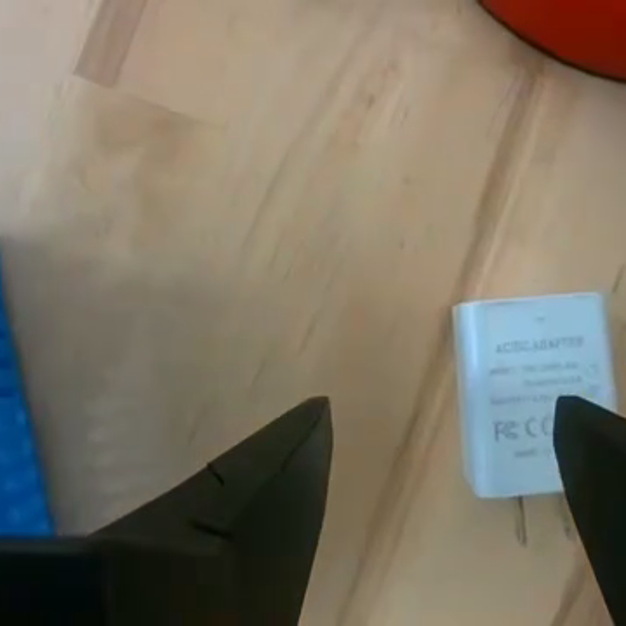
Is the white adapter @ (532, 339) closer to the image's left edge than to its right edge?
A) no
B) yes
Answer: A
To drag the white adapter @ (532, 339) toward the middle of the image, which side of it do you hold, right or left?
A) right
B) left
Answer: B
